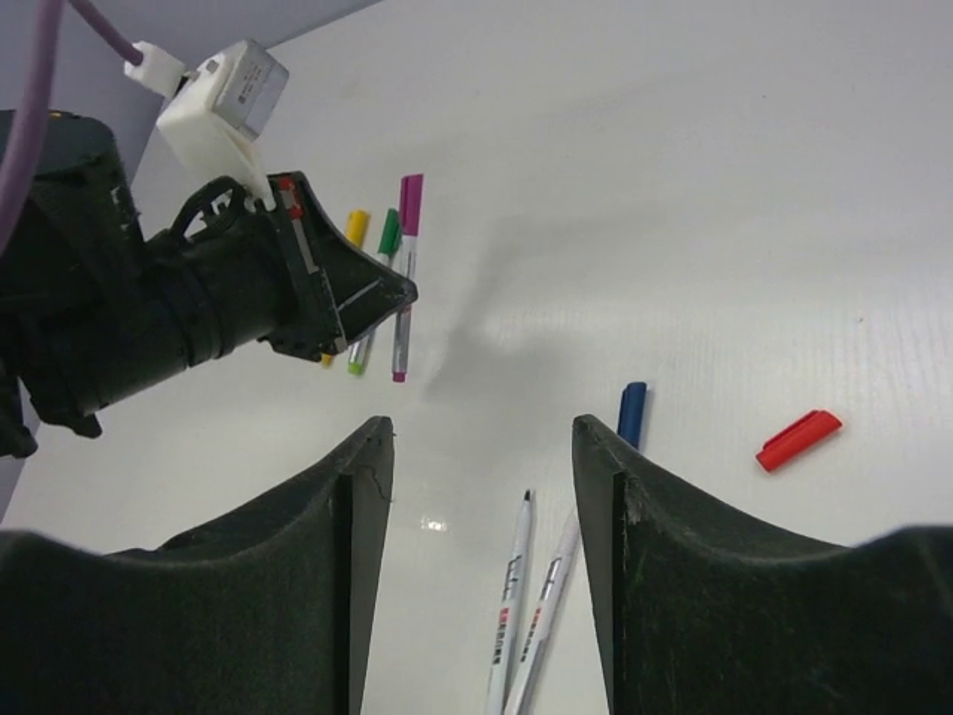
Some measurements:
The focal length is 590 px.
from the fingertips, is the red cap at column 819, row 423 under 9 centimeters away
Nope
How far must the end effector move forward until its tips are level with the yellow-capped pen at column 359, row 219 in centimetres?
33.4 centimeters
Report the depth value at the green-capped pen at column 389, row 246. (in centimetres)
47.9 centimeters
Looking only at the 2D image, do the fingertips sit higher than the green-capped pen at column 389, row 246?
Nope
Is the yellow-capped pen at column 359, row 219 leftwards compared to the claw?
Yep
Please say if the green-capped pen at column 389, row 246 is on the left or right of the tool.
Left
